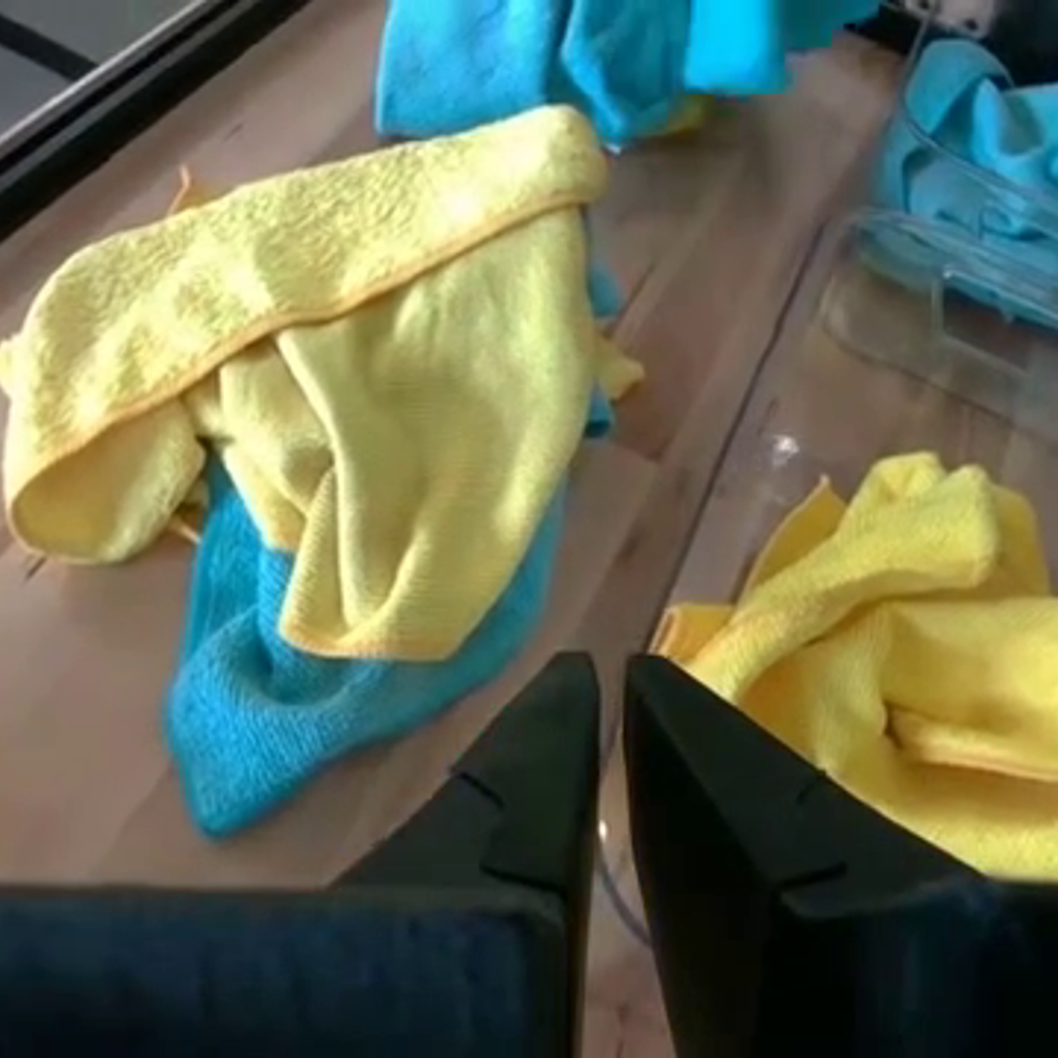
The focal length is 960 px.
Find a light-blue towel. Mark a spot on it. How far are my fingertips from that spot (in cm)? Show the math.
Where the fingertips would meet: pixel (621, 704), depth ≈ 11.0 cm
Light-blue towel: pixel (483, 57), depth ≈ 43.1 cm
Ahead = object depth - fingertip depth = 43.1 - 11.0 = 32.1 cm
Right of the fingertips ≈ -3.3 cm
Down from the fingertips ≈ -23.8 cm
Total distance = sqrt(ahead^2 + right^2 + down^2) = sqrt(32.1^2 + (-3.3)^2 + (-23.8)^2) = 40.1 cm
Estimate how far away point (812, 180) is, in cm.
49.5
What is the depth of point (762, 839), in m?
0.06
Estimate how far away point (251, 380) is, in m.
0.30
